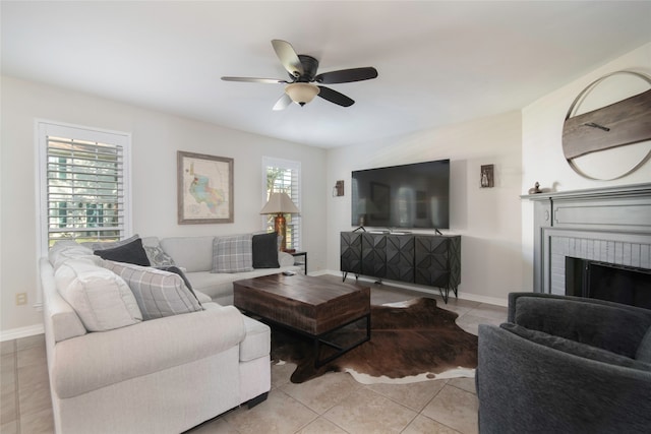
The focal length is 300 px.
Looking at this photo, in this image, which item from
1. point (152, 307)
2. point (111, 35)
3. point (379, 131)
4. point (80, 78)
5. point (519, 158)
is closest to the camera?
point (152, 307)

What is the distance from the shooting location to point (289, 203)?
4.52 metres

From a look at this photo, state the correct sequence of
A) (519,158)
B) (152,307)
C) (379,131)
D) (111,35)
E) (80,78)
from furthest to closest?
(379,131) → (519,158) → (80,78) → (111,35) → (152,307)

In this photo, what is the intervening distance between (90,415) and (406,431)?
155cm

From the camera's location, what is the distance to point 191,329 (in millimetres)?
1513

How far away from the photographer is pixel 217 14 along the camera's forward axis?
195 centimetres

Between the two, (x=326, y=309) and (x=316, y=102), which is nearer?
(x=326, y=309)

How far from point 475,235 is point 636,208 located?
196 cm

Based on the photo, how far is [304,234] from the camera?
555cm

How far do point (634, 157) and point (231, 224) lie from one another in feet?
14.7

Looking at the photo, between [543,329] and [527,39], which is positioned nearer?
[543,329]

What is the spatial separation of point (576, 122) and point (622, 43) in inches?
28.4

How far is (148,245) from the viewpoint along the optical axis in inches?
137

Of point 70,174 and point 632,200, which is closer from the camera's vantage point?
point 632,200

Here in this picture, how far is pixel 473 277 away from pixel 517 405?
3407 mm

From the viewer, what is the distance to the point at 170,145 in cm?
394

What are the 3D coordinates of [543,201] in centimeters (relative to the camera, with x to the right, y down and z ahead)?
(230, -16, 315)

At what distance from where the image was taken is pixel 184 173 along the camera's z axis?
13.3 ft

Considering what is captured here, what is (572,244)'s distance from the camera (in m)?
2.80

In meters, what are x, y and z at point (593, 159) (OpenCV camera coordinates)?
(2.41, -0.52, 2.69)

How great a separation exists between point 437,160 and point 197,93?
129 inches

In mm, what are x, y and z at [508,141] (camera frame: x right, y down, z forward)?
(2349, -968, 3844)

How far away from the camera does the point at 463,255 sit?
13.9 feet
